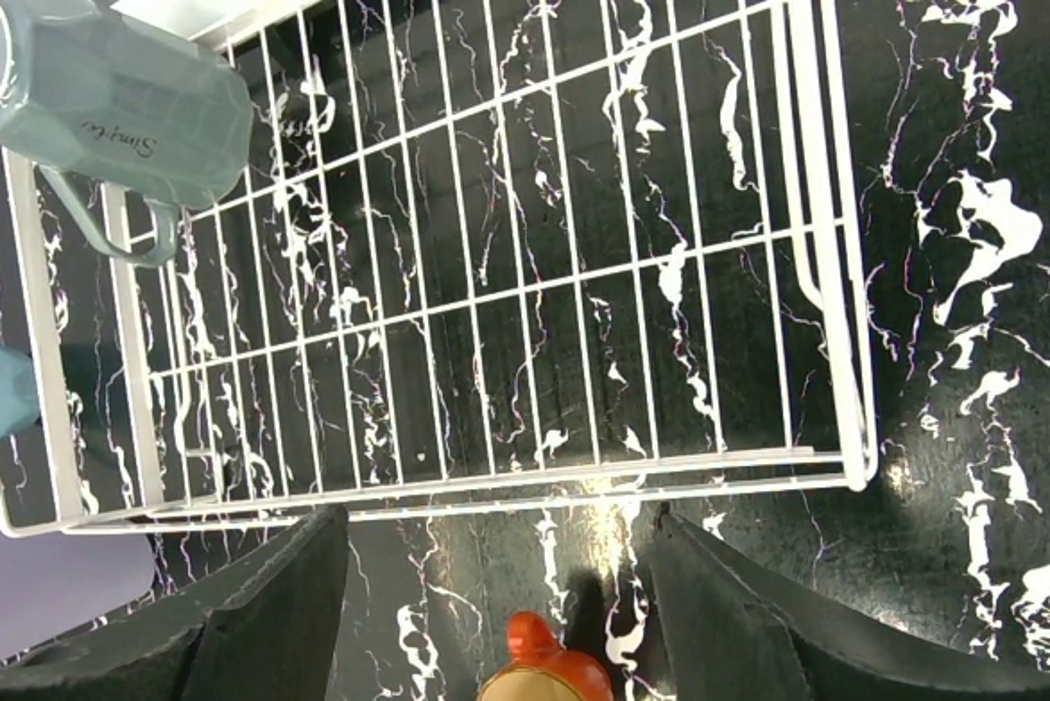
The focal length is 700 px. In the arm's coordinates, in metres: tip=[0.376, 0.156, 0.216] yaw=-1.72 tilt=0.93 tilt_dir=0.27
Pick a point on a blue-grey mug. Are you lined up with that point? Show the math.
Blue-grey mug: at (88, 90)
Going straight down, the gripper lands at: (689, 464)
Error right in the image ≈ -0.233 m
Error up in the image ≈ 0.163 m
Image right, in the arm's axes = (cos(yaw), sin(yaw)) = (cos(-1.72), sin(-1.72)) = (-0.149, -0.989)
Image up, in the arm's axes = (-sin(yaw), cos(yaw)) = (0.989, -0.149)
Move = error right × image right + error up × image up = -0.233 × (-0.149, -0.989) + 0.163 × (0.989, -0.149) = (0.196, 0.206) m
Target = tip + move = (0.376, 0.156) + (0.196, 0.206) = (0.572, 0.362) m
Length of the move = √(0.196² + 0.206²) = 0.284 m
Lined up (within 0.02 m)? 0.284 ≥ 0.02, so no
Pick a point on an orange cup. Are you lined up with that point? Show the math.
Orange cup: at (550, 698)
Going straight down, the gripper lands at: (689, 464)
Error right in the image ≈ -0.057 m
Error up in the image ≈ -0.106 m
Image right, in the arm's axes = (cos(yaw), sin(yaw)) = (cos(-1.72), sin(-1.72)) = (-0.149, -0.989)
Image up, in the arm's axes = (-sin(yaw), cos(yaw)) = (0.989, -0.149)
Move = error right × image right + error up × image up = -0.057 × (-0.149, -0.989) + (-0.106) × (0.989, -0.149) = (-0.096, 0.072) m
Target = tip + move = (0.376, 0.156) + (-0.096, 0.072) = (0.280, 0.228) m
Length of the move = √((-0.096)² + 0.072²) = 0.120 m
Lined up (within 0.02 m)? 0.120 ≥ 0.02, so no
